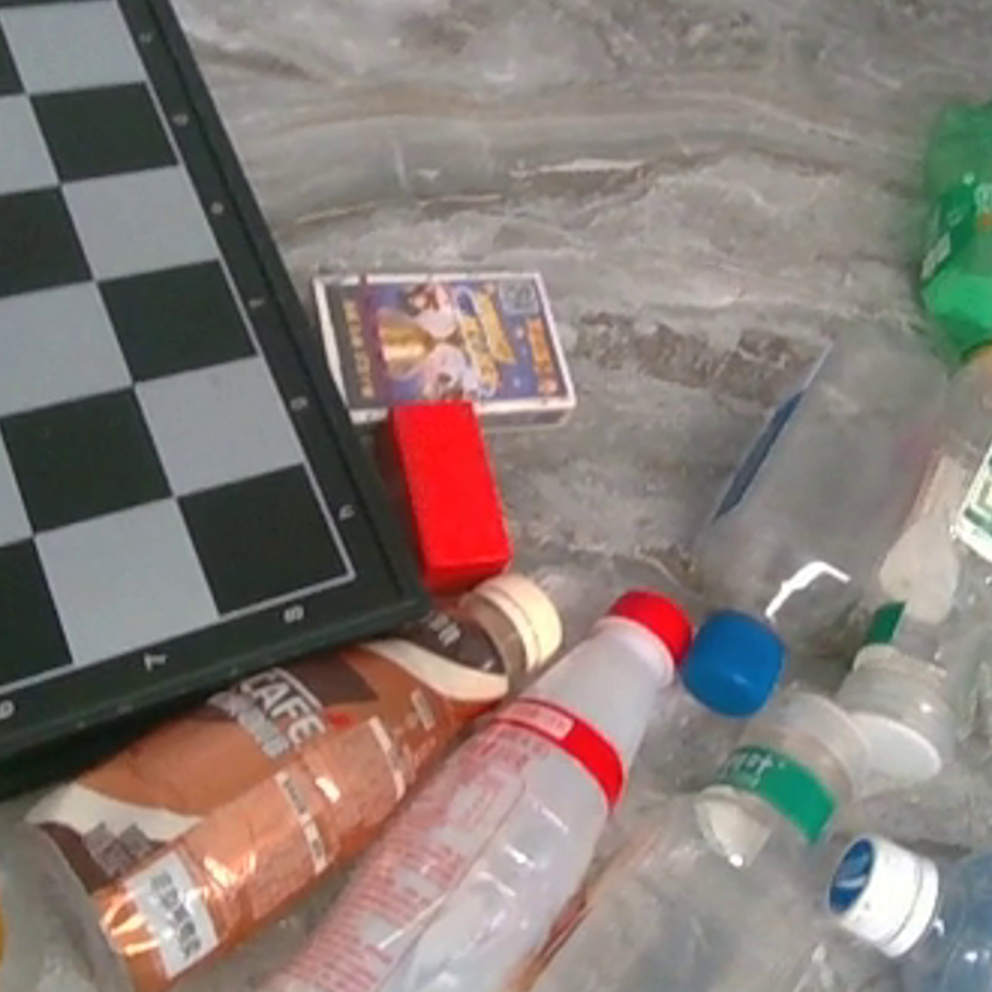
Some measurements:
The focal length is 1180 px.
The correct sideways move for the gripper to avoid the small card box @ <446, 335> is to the right.
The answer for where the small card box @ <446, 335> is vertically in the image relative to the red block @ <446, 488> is up.
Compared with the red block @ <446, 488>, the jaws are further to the right in the image.
